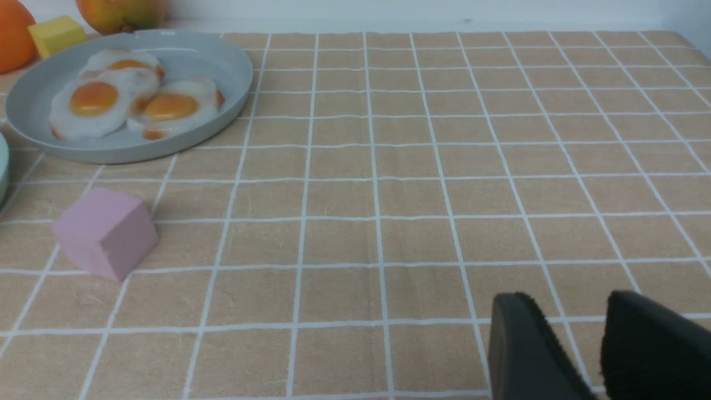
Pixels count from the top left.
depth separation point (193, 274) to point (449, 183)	6 centimeters
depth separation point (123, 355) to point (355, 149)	13 centimeters
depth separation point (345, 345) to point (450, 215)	7 centimeters
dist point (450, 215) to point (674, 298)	13 centimeters
